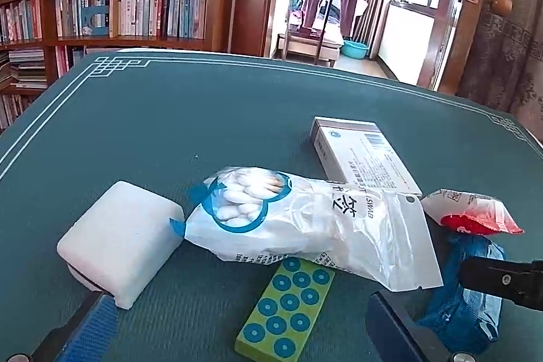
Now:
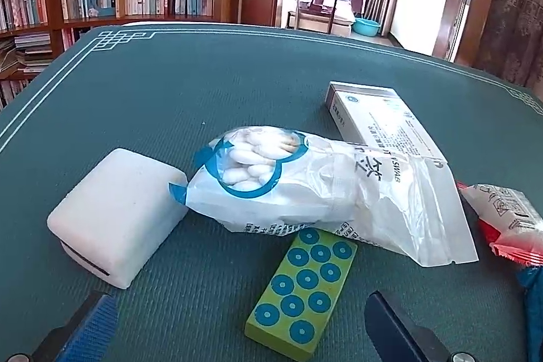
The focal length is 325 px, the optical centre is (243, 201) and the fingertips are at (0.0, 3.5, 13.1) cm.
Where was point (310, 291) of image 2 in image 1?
[292, 313]
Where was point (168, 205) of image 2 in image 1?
[167, 236]
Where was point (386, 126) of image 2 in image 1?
[365, 160]
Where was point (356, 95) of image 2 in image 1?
[338, 130]
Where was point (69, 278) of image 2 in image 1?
[73, 295]
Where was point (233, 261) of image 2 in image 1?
[224, 285]
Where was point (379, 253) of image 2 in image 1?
[354, 279]
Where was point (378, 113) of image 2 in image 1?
[358, 148]
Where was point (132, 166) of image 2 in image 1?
[135, 199]
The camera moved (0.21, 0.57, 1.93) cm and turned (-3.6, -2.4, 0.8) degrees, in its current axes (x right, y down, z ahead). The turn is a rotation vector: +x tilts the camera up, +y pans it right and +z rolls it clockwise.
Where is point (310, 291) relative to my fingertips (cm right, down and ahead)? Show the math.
Same point in image 1: (292, 313)
Lens distortion: small
Corrected for the turn = (292, 313) rotated by (3.6, 2.4, -0.8) degrees = (306, 291)
Shift in x = 306 - 310 = -4 px, too small to triangulate
Depth ≈ 12.9 cm
Right of the camera ≈ 2.8 cm
Down from the camera ≈ 3.7 cm
From the fingertips = (right, down, depth) - fingertips = (2.8, 3.7, 12.9) - (0.0, 3.5, 13.1) = (2.8, 0.2, -0.2) cm
Between the fingers? maybe
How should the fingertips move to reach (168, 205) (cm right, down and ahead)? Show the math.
Same point in image 1: (167, 236)
Lens distortion: too large to triangulate
Depth ≈ 14.8 cm
Right of the camera = (x - centre x) · depth / focal length = (168 - 243) · 14.8 / 325 = -3.4 cm
Down from the camera = (y - centre y) · depth / focal length = (205 - 201) · 14.8 / 325 = 0.2 cm
From the fingertips = (right, down, depth) - fingertips = (-3.4, 0.2, 14.8) - (0.0, 3.5, 13.1) = (-3.4, -3.3, 1.7) cm
Between the fingers? no
